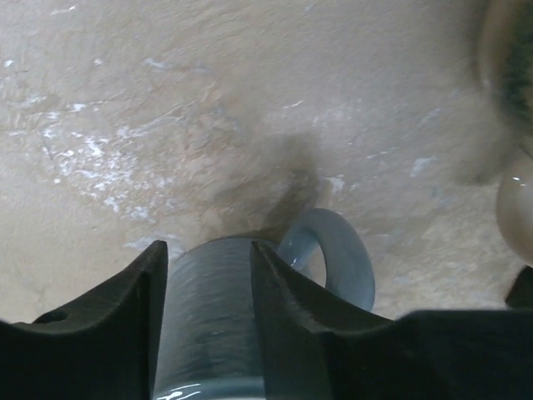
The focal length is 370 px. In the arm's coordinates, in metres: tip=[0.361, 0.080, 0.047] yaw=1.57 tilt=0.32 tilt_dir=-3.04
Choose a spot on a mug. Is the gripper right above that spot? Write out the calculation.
Mug: at (209, 366)
Where the gripper would land: (211, 198)
Gap right in the picture: about 0.001 m
Gap up in the picture: about -0.025 m
Picture right, in the arm's axes = (cos(yaw), sin(yaw)) = (cos(1.57), sin(1.57)) = (0.001, 1.000)
Picture up, in the arm's axes = (-sin(yaw), cos(yaw)) = (-1.000, 0.001)
Move = gap right * picture right + gap up * picture up = 0.001 * (0.001, 1.000) + (-0.025) * (-1.000, 0.001) = (0.025, 0.001) m
New position = tip + move = (0.361, 0.080) + (0.025, 0.001) = (0.386, 0.081) m
Length of the move = sqrt(0.025^2 + 0.001^2) = 0.025 m
Lined up (within 0.02 m)? 0.025 >= 0.02, so no
